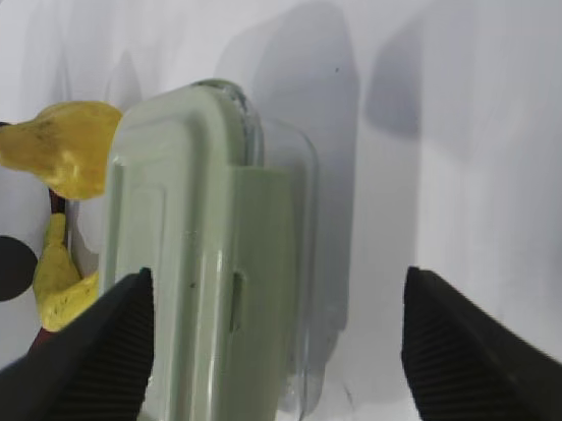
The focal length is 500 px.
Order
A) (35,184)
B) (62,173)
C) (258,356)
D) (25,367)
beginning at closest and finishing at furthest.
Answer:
(25,367)
(258,356)
(62,173)
(35,184)

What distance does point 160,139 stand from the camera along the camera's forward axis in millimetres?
184

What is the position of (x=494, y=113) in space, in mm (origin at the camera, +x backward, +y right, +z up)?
(-155, 66, 30)

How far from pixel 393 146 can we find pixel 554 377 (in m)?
0.120

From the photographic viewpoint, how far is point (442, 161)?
169 mm

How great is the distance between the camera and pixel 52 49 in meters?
0.549

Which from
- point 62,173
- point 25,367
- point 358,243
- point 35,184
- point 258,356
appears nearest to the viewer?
point 25,367

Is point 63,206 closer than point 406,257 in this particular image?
No

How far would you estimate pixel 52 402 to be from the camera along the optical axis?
7.0 centimetres

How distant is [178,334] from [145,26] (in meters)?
0.273

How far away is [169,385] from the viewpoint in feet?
0.548

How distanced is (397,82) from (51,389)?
15.5cm

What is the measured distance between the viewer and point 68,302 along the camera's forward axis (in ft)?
1.078

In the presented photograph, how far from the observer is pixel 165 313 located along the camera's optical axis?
17.3cm

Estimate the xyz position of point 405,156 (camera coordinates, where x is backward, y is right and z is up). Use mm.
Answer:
(-181, 45, 20)

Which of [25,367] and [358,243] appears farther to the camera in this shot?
[358,243]

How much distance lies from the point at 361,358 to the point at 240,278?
0.065 m

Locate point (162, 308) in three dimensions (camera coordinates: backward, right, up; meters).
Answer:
(-0.176, -0.041, -0.034)

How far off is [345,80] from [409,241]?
74 millimetres

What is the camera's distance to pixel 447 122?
6.62 inches

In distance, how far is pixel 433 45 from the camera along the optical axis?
17.4cm

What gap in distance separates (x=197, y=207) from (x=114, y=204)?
0.066 m
